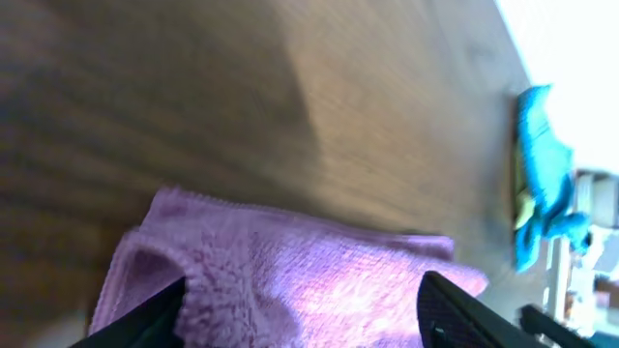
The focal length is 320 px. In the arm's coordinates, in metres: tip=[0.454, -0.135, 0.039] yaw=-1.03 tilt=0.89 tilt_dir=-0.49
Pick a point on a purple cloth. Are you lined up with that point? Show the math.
Purple cloth: pixel (304, 281)
Spot straight below the gripper: (247, 262)
Offset right in the image ≈ 0.029 m
Offset up in the image ≈ -0.016 m
Image right, in the arm's axes = (cos(yaw), sin(yaw)) = (cos(-1.03), sin(-1.03)) = (0.515, -0.857)
Image up, in the arm's axes = (-sin(yaw), cos(yaw)) = (0.857, 0.515)
Move = offset right · image right + offset up · image up = 0.029 · (0.515, -0.857) + (-0.016) · (0.857, 0.515) = (0.001, -0.033) m
Goal = tip + move = (0.454, -0.135) + (0.001, -0.033) = (0.455, -0.168) m
Distance to move = √(0.001² + (-0.033)²) = 0.033 m
Lined up (within 0.02 m)? 0.033 ≥ 0.02, so no
